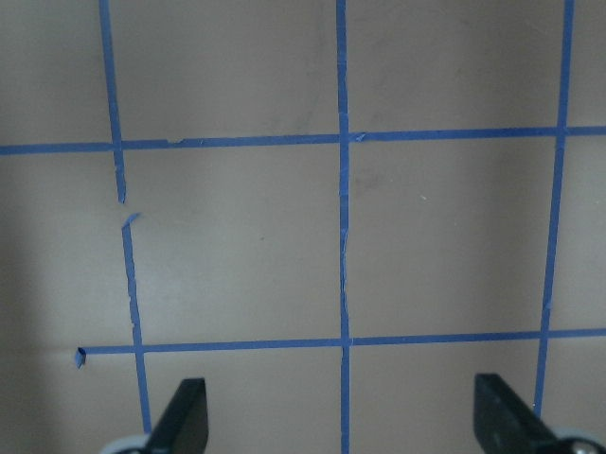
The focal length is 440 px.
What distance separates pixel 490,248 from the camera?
Approx. 503 millimeters.

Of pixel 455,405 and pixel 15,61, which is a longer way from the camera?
Pixel 455,405.

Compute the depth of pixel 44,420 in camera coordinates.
Approx. 543 millimeters.

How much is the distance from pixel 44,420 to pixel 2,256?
Approx. 212 millimeters.

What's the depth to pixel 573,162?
Approx. 483 millimeters.

